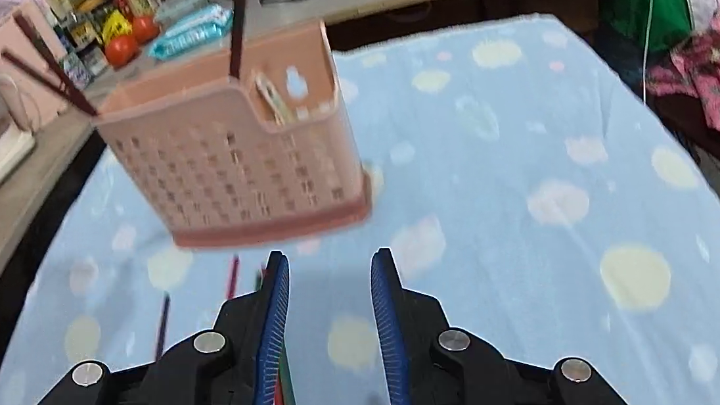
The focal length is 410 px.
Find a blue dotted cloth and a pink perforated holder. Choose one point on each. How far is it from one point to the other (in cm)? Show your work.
Blue dotted cloth: at (536, 198), depth ~ 27.7 cm
Pink perforated holder: at (229, 177), depth ~ 29.1 cm
Difference in the image plane ~ 22.8 cm
Depth difference = 29.1 - 27.7 = 1.4 cm
Distance = sqrt(difference in the image plane**2 + depth difference**2) = sqrt(22.8**2 + 1.4**2) = 22.8 cm
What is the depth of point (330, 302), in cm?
27.0
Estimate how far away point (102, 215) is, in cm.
43.4
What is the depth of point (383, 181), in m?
0.34
